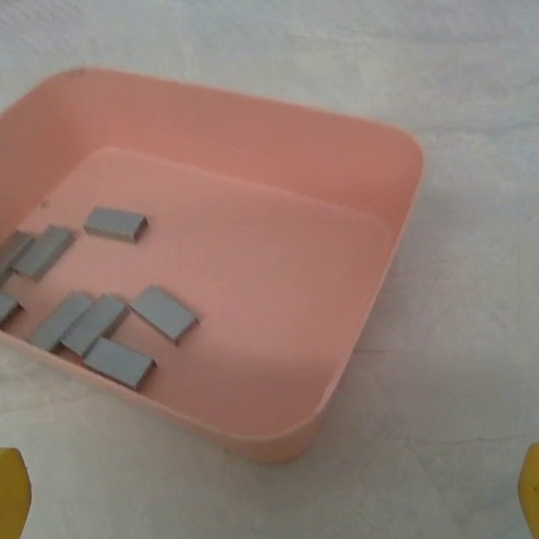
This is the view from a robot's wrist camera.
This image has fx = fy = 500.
(1) How much should the end effector move right or left, up or down, and forward or back to get to the tray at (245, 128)? (in inches)
Solution: left: 0.4 inches, up: 1.5 inches, forward: 6.2 inches
(2) How far to go forward till I'm level with the staples? (in inches)
Solution: 4.0 inches
(3) so is the staples left of the tool tip or what
Solution: yes
